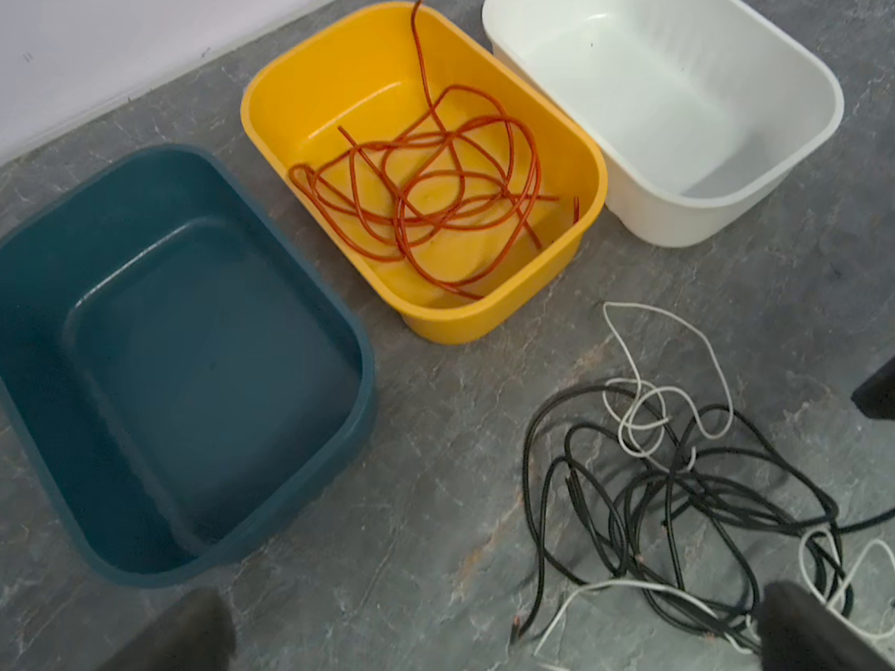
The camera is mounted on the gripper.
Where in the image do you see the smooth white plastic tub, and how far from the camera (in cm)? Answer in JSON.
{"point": [665, 88], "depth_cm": 44}
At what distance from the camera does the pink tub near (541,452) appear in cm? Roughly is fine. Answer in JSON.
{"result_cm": null}
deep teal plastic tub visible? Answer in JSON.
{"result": true}
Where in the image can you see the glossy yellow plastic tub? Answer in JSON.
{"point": [485, 314]}
